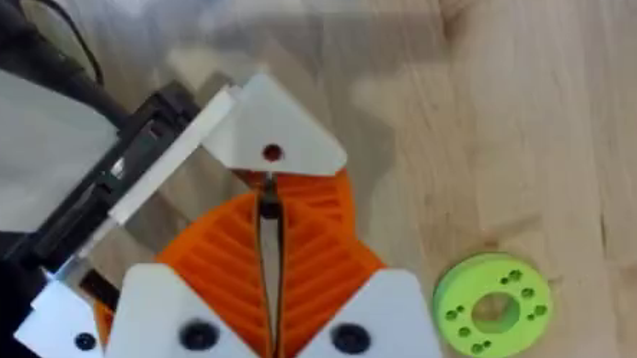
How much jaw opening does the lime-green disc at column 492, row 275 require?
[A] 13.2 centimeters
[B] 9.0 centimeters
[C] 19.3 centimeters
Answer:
B
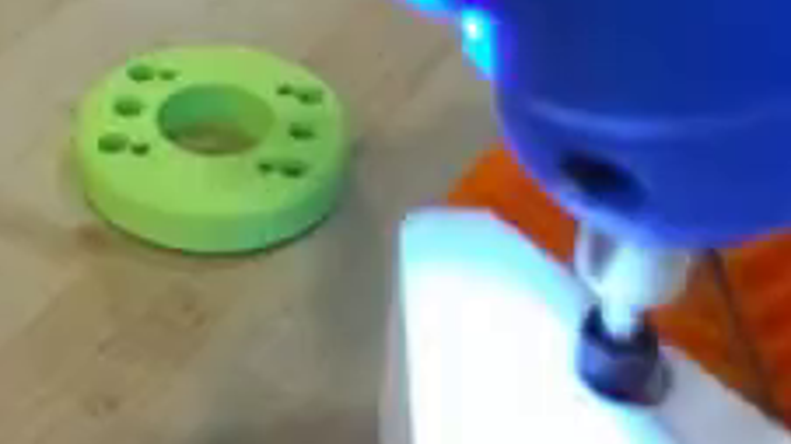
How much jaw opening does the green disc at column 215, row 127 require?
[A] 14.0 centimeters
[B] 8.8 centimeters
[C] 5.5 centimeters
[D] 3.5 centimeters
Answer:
B
